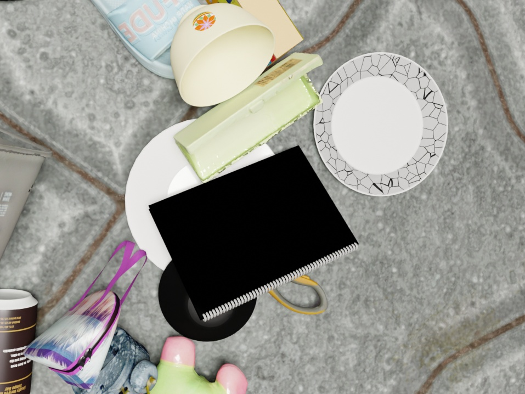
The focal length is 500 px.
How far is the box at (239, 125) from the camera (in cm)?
61.0
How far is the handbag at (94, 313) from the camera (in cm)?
57.9
